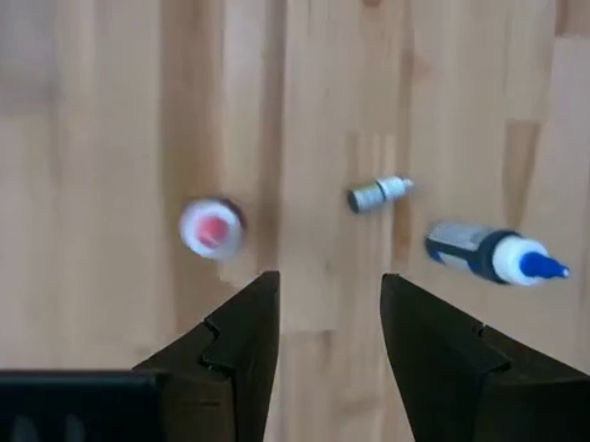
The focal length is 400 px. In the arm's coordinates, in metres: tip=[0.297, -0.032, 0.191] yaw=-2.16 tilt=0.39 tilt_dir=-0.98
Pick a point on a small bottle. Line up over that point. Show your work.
Small bottle: pixel (491, 252)
Spot straight below the gripper: (276, 253)
Offset right in the picture: about 0.124 m
Offset up in the picture: about 0.003 m
Picture right, in the arm's axes = (cos(yaw), sin(yaw)) = (cos(-2.16), sin(-2.16)) = (-0.556, -0.831)
Picture up, in the arm's axes = (-sin(yaw), cos(yaw)) = (0.831, -0.556)
Move = offset right * picture right + offset up * picture up = 0.124 * (-0.556, -0.831) + 0.003 * (0.831, -0.556) = (-0.066, -0.105) m
Goal = tip + move = (0.297, -0.032) + (-0.066, -0.105) = (0.231, -0.137) m
Length of the move = sqrt((-0.066)^2 + (-0.105)^2) = 0.124 m
Lined up to begin with (within 0.02 m)? 0.124 >= 0.02, so no
